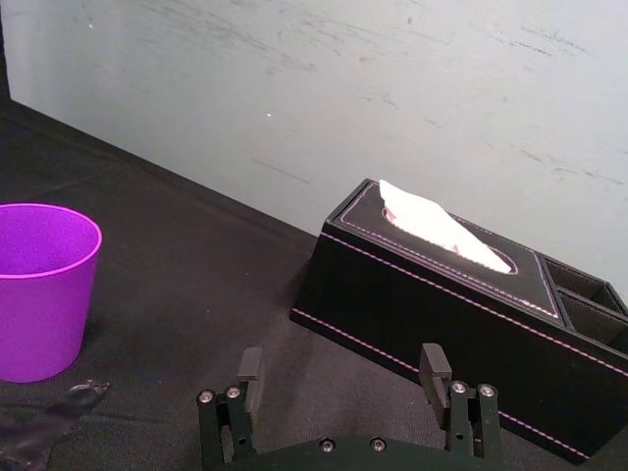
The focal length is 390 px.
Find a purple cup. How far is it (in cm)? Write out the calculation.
Position in the image: (49, 242)
Edges: (51, 206), (51, 376)
Size in pixels = 376 − 206 = 170 px
True size ≈ 9.4 cm
Distance = focal length × true size ÷ size in pixels = 390 × 9.4 ÷ 170 = 21.6 cm
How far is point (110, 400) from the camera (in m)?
0.213
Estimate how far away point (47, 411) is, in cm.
19.8
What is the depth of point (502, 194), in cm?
59.7
